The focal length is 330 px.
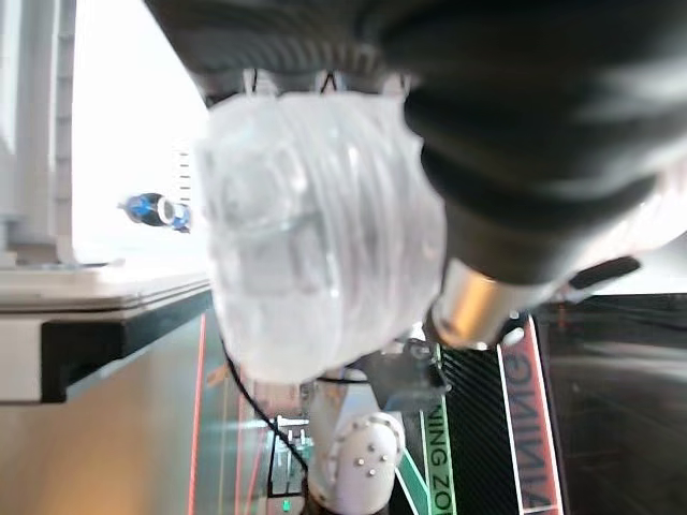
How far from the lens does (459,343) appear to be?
0.14 meters

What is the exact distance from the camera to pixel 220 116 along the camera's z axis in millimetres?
116

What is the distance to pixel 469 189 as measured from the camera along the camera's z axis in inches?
2.80

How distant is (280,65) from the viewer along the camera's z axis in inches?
3.23

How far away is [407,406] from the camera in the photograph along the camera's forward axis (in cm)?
18.0

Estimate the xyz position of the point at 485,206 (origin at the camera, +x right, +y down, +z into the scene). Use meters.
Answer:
(0.028, -0.015, 0.070)

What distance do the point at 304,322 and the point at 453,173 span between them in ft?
0.26

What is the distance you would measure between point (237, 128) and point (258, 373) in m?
0.10

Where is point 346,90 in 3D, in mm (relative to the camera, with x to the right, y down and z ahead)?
(-1, -67, 122)

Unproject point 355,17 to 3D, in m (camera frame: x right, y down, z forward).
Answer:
(0.001, -0.047, 0.062)

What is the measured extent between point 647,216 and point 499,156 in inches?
4.31

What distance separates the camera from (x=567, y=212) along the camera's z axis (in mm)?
66

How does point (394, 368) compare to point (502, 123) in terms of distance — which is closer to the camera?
point (502, 123)

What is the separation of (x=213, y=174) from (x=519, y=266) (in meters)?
0.10

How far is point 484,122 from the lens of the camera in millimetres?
59

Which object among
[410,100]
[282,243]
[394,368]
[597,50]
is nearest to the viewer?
[597,50]

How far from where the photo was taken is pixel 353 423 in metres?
0.21

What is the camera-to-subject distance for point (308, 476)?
23.5 centimetres

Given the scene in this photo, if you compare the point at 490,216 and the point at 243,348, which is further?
the point at 243,348

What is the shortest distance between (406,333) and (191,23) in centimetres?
18.7

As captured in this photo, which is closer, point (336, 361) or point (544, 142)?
point (544, 142)

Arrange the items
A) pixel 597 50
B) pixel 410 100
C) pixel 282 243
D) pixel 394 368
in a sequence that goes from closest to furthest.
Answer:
pixel 597 50, pixel 410 100, pixel 282 243, pixel 394 368

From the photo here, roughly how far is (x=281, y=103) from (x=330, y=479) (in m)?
0.22
